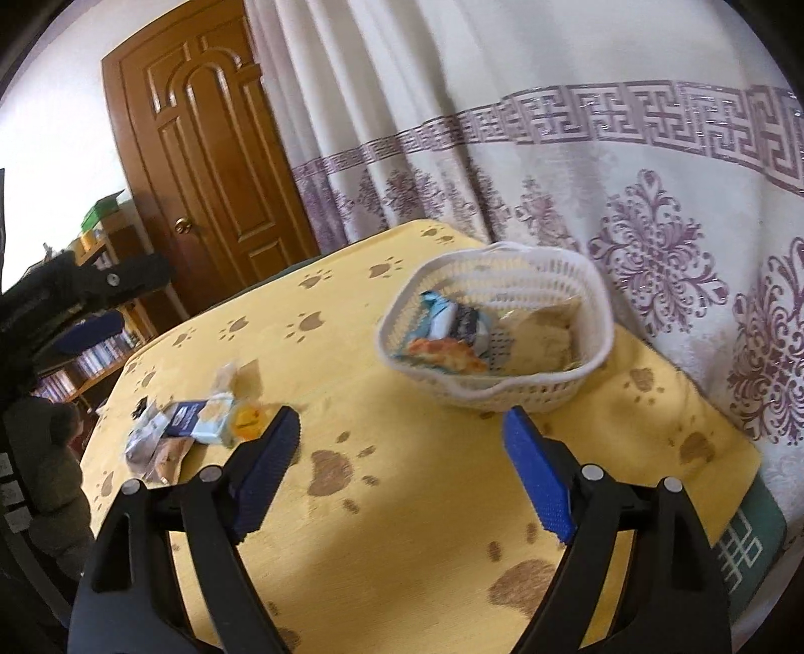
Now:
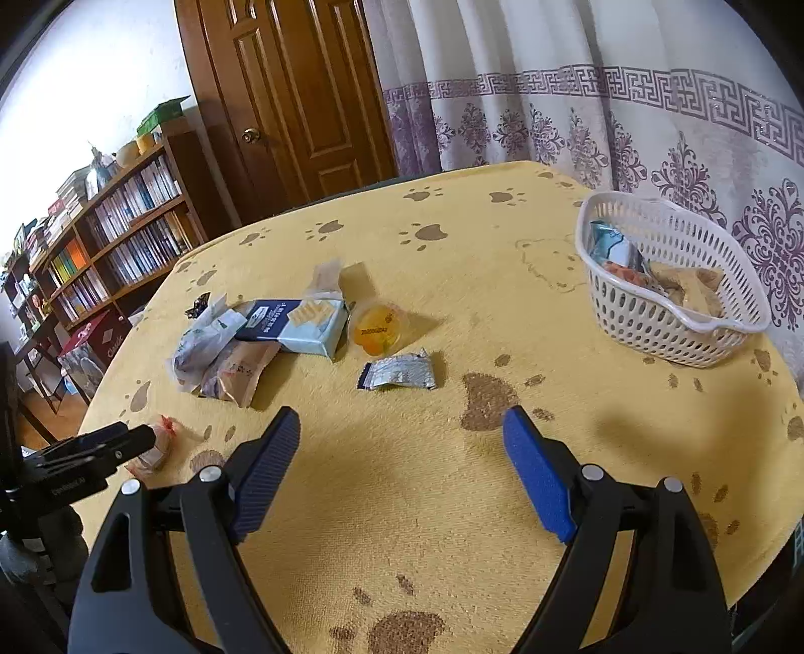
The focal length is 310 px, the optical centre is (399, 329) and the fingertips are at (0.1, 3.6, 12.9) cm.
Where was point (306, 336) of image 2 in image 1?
[209, 431]
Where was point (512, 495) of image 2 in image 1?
[342, 545]
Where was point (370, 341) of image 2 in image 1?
[247, 432]
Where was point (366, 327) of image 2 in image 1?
[241, 422]
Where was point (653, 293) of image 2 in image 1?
[436, 371]
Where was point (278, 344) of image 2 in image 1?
[192, 439]
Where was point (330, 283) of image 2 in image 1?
[225, 385]
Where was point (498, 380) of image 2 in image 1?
[338, 454]
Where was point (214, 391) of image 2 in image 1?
[155, 477]
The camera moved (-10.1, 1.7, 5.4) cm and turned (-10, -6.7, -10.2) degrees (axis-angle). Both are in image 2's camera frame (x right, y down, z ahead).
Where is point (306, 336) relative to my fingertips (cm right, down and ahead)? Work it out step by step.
In image 1: (209, 431)
Lens distortion: too large to triangulate
Depth by eye ≈ 24.3 cm
Right of the camera ≈ -7.5 cm
Down from the camera ≈ 0.5 cm
From the fingertips = (right, down, depth) - fingertips = (-7.5, 0.5, 24.3) - (0.1, 3.6, 12.9) = (-7.6, -3.1, 11.4) cm
Would the fingertips close on that exact spot? no
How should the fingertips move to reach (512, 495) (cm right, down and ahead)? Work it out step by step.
In image 1: (342, 545)
Lens distortion: too large to triangulate
Depth by eye ≈ 14.1 cm
Right of the camera ≈ 6.1 cm
Down from the camera ≈ 8.9 cm
From the fingertips = (right, down, depth) - fingertips = (6.1, 8.9, 14.1) - (0.1, 3.6, 12.9) = (6.0, 5.3, 1.2) cm
Would the fingertips close on that exact spot? no
